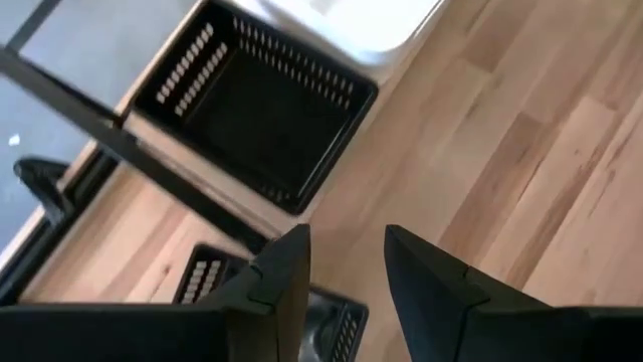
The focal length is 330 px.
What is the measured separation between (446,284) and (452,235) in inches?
10.58

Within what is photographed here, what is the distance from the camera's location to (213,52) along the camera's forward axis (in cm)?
28.5

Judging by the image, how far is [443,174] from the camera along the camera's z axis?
1.061ft

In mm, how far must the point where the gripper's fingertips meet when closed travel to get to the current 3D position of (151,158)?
122

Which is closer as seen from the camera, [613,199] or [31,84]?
[31,84]

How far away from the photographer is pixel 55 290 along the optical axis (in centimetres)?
33.1

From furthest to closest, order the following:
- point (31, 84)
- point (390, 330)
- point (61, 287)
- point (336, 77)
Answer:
point (61, 287) > point (390, 330) > point (336, 77) > point (31, 84)

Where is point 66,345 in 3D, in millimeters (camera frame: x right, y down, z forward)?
(-27, 17, 34)

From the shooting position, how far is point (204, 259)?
28.8cm

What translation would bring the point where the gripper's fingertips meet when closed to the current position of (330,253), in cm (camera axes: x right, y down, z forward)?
(-0.4, 4.9, 21.0)

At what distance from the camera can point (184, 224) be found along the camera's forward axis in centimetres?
33.3

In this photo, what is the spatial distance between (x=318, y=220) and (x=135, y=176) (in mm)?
201

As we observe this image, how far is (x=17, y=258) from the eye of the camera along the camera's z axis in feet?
1.058

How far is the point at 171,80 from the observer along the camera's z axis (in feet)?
0.863

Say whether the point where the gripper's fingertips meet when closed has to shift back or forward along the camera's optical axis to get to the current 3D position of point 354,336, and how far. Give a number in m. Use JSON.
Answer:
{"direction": "forward", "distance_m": 0.152}

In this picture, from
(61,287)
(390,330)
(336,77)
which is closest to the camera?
(336,77)

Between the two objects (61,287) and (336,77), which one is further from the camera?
(61,287)

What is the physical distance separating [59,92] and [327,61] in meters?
0.169

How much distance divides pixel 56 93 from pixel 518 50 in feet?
1.304

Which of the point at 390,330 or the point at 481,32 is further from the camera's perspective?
the point at 481,32

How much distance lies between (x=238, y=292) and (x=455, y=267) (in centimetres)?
4.8

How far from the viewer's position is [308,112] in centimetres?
30.2

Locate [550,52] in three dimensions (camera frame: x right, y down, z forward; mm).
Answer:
(235, -136, 334)

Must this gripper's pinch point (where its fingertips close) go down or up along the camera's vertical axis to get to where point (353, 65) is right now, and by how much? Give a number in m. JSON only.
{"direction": "up", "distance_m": 0.112}

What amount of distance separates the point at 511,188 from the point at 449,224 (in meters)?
0.071

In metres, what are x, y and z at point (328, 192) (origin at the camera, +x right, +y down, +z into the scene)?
(0.004, 0.008, 0.328)

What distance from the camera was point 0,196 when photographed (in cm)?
34.1
